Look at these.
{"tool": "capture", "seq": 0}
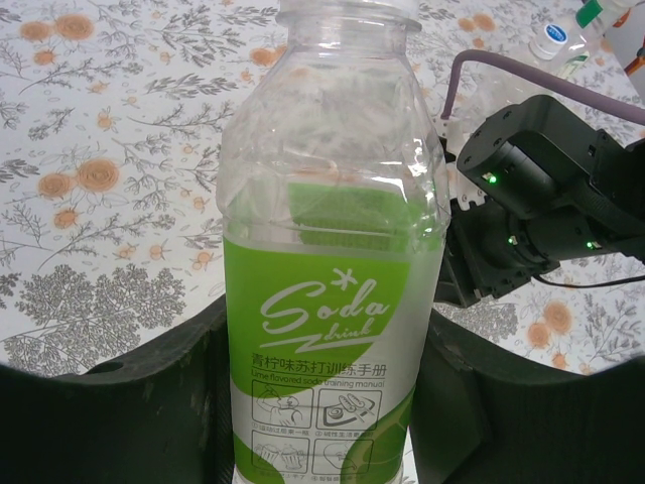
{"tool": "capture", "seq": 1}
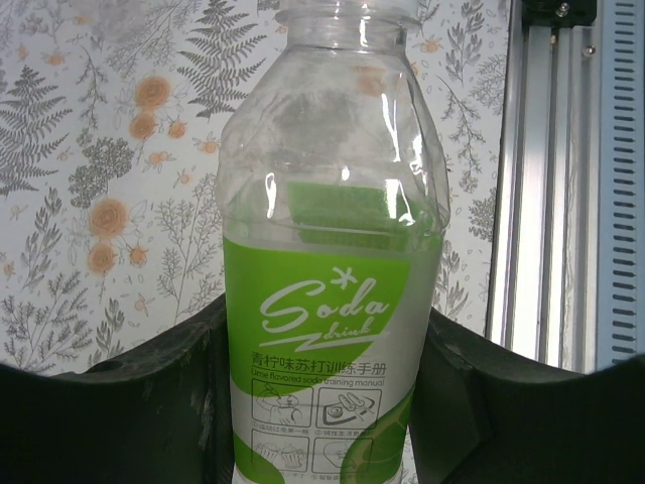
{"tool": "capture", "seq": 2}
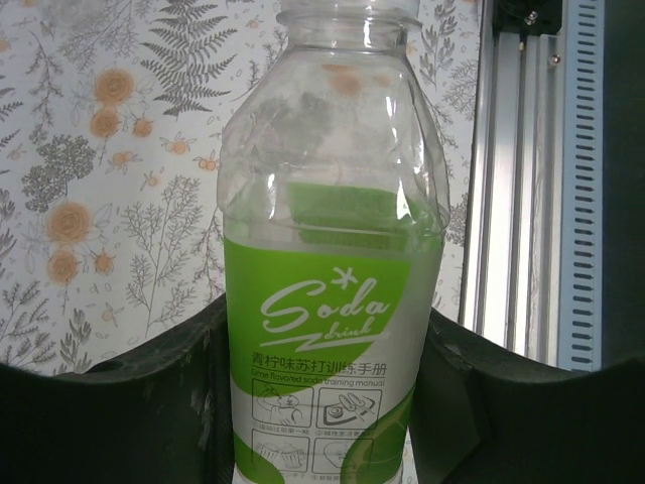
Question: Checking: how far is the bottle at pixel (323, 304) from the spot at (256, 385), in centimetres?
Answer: 2.9

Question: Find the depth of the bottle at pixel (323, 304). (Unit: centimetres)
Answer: 8.6

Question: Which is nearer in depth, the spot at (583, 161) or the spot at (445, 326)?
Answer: spot at (445, 326)

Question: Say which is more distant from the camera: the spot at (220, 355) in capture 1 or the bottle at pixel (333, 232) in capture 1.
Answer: spot at (220, 355) in capture 1

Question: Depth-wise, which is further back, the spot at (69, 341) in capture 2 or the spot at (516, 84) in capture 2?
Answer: spot at (516, 84) in capture 2

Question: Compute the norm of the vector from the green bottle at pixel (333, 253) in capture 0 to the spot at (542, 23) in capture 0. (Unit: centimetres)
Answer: 83.8

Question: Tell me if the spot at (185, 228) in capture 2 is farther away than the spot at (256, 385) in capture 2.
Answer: Yes.

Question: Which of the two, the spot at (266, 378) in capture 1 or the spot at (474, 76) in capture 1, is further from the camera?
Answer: spot at (474, 76) in capture 1

